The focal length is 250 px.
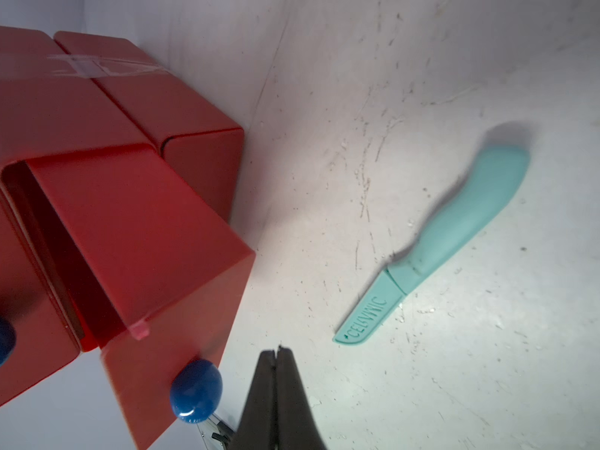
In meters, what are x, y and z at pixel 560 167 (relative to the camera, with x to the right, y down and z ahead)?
(0.102, -0.021, 0.111)

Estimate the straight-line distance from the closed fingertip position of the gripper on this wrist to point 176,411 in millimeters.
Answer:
92

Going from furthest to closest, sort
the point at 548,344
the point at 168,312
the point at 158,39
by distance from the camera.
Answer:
the point at 158,39
the point at 548,344
the point at 168,312

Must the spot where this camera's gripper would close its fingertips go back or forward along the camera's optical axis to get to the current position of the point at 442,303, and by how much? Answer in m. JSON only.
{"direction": "forward", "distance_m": 0.062}

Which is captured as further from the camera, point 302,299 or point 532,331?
point 302,299

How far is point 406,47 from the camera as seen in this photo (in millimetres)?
126

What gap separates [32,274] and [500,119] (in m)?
0.251

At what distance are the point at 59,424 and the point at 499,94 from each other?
836mm

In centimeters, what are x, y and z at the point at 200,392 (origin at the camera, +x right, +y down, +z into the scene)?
(-5.8, 9.0, 14.2)

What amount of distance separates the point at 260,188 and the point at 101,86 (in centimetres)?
14.1

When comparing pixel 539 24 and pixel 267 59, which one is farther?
pixel 267 59

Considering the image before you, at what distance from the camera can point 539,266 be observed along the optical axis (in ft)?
0.412

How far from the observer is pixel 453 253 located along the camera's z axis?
143mm

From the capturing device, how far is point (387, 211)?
0.523 ft

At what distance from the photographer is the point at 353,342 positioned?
0.210 metres

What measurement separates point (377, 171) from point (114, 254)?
0.457ft

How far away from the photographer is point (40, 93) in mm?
138

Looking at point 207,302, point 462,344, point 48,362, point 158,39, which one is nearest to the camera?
point 207,302

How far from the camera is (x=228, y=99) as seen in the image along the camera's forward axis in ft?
0.684

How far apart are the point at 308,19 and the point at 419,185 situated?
110 millimetres

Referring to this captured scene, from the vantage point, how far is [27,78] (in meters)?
0.144

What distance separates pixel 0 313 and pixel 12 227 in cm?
6.0

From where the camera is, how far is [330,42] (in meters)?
0.145

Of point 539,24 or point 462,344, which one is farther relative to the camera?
point 462,344

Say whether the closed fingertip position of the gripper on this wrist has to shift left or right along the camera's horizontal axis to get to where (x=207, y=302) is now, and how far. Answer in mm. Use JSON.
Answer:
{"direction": "left", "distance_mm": 32}

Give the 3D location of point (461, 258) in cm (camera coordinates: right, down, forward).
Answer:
(8.4, 1.6, 14.4)

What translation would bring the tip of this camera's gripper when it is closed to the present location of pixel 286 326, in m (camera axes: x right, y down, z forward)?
(-0.006, 0.050, 0.169)
